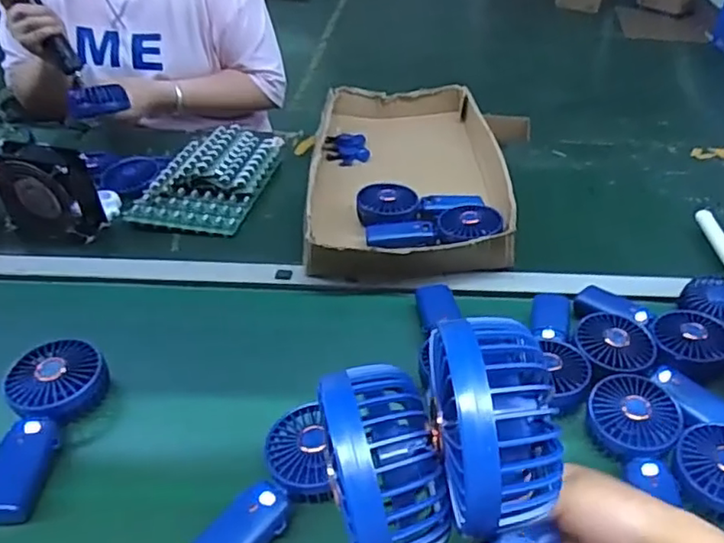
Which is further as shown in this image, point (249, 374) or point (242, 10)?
point (242, 10)

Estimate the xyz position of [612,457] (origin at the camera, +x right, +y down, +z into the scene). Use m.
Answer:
(0.238, 0.177, 0.551)

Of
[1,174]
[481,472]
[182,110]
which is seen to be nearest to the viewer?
[481,472]

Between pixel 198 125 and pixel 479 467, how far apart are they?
1081mm

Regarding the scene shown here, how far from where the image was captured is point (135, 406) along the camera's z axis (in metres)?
0.899

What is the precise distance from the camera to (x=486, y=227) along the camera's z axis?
2.616 feet

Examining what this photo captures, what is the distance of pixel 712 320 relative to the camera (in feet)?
2.101

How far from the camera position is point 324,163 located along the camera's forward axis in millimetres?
1022

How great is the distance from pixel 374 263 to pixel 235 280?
0.609 ft

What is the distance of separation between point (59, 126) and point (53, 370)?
26.24 inches

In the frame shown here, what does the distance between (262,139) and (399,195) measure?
29.9 cm

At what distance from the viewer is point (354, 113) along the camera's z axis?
112.6 centimetres

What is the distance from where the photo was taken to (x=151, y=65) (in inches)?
45.10

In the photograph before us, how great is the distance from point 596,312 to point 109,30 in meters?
0.966

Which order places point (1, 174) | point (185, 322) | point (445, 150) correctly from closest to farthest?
point (1, 174)
point (185, 322)
point (445, 150)

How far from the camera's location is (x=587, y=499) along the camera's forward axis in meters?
0.375

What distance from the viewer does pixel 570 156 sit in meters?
1.041

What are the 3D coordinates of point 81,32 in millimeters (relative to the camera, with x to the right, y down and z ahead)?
(-481, -415, 1134)

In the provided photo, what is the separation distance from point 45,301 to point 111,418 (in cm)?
31.4

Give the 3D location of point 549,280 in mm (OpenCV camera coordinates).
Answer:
(238, 12, 748)

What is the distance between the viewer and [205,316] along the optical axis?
94.2 cm

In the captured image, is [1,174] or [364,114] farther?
[364,114]

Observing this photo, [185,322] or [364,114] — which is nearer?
[185,322]
